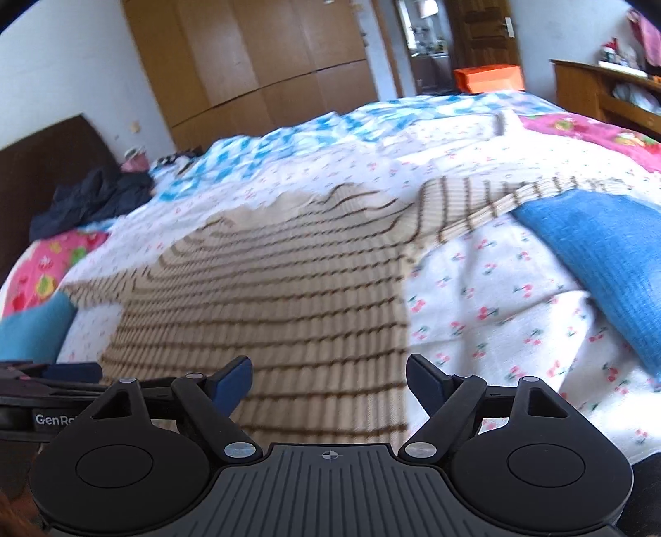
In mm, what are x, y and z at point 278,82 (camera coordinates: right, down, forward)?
(-391, -1500, 1908)

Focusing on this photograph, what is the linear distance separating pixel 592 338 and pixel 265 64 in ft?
7.96

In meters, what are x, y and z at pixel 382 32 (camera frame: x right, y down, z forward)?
(0.461, -2.251, 2.046)

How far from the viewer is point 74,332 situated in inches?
15.25

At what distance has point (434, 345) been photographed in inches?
8.77

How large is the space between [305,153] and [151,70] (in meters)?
2.23

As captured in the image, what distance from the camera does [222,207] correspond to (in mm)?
541

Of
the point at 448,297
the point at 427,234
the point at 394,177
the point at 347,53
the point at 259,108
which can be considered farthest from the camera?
the point at 259,108

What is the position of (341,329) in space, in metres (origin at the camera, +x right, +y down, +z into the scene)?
(0.008, 0.035, 0.246)

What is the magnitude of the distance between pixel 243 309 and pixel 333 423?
0.502 ft

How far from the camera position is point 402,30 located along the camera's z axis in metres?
2.88

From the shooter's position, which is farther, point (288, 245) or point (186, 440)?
point (288, 245)

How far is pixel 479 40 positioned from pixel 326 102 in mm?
1584

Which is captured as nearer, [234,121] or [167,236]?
[167,236]

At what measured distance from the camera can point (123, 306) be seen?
0.39 meters

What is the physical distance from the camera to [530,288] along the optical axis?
0.21m

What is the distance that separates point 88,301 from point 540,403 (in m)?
0.61

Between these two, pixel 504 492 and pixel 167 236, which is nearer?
pixel 504 492

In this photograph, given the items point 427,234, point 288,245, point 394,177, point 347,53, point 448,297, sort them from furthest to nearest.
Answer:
point 347,53 → point 394,177 → point 288,245 → point 427,234 → point 448,297

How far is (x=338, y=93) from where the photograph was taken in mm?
2001

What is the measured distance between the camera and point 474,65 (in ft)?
7.00

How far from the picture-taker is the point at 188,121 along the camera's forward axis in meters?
2.03

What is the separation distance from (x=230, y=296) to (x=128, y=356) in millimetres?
144
